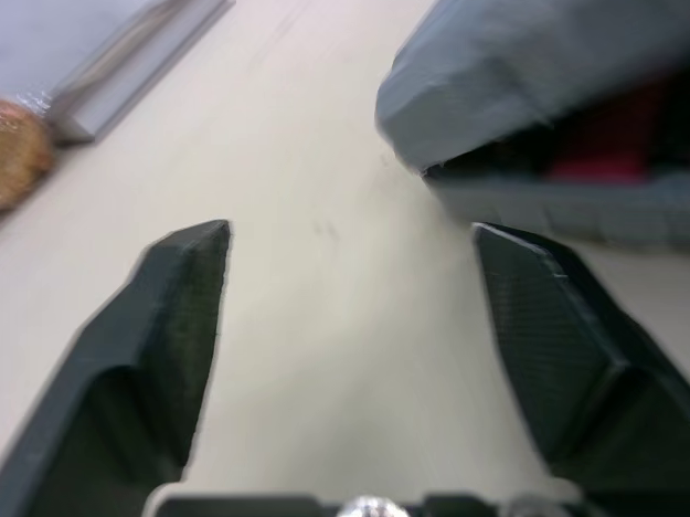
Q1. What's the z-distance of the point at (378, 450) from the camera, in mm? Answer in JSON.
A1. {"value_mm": 94}

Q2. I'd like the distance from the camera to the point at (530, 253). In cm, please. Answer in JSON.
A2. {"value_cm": 7.5}

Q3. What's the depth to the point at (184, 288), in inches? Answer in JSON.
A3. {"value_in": 2.7}

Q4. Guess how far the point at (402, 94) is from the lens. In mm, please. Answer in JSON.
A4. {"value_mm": 107}

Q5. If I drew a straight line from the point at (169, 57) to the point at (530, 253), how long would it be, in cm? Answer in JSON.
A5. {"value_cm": 55.1}

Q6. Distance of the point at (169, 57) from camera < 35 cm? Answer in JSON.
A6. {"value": false}

